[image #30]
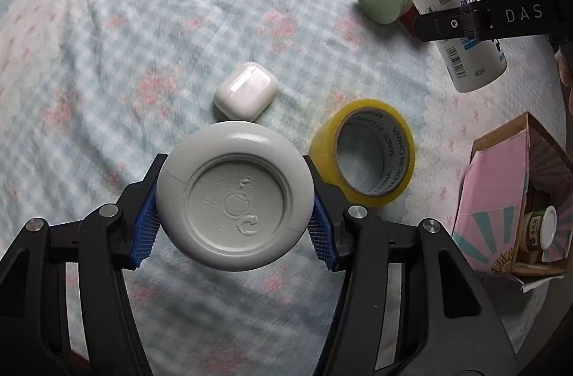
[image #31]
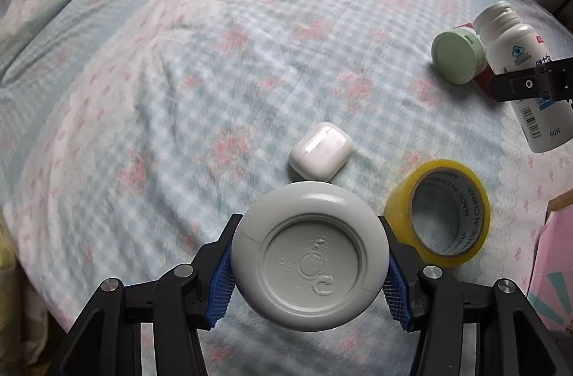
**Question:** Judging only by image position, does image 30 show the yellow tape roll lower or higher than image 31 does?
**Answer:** higher

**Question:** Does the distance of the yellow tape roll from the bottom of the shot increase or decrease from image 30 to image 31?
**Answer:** decrease

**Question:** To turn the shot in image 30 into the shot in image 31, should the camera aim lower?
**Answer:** no

